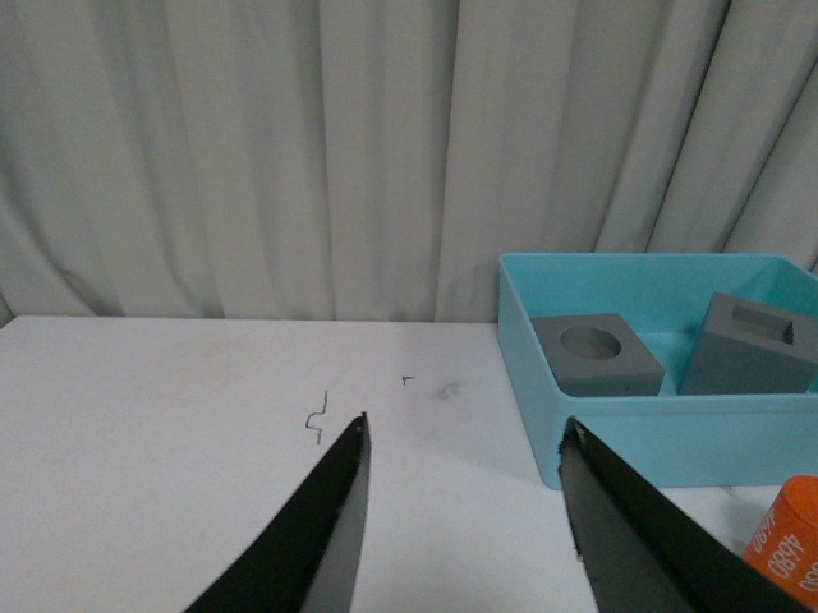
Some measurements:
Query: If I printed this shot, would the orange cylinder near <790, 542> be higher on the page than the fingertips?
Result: no
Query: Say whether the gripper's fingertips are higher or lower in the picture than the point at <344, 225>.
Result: lower
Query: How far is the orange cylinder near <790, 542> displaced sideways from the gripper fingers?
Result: right 21.7 cm
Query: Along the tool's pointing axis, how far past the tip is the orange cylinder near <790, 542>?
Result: 11.4 cm
